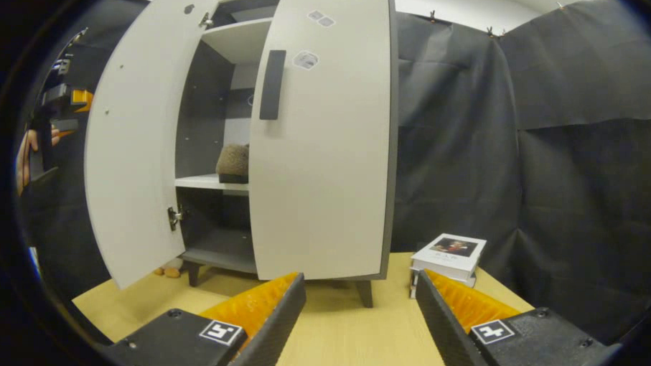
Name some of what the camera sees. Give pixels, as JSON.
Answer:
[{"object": "wooden floor", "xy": [355, 360]}]

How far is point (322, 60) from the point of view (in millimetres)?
377

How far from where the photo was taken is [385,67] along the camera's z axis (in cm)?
39.0

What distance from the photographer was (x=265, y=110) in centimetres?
35.1

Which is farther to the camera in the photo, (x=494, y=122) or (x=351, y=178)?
(x=494, y=122)

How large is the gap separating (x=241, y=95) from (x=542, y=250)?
1.48 meters

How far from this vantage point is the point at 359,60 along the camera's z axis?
1.258 feet

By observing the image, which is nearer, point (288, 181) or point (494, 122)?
point (288, 181)

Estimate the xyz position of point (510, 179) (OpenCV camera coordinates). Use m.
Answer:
(0.875, -0.025, 0.835)

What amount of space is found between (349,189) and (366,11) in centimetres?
45.2

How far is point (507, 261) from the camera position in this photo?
34.36 inches

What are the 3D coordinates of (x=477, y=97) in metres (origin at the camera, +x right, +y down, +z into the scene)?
(0.696, -0.468, 0.834)

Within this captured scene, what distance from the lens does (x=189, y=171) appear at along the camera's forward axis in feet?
1.76

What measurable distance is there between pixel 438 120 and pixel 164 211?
3.384 feet

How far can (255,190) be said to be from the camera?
16.00 inches

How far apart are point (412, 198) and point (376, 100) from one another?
634 millimetres

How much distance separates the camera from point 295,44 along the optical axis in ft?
1.20
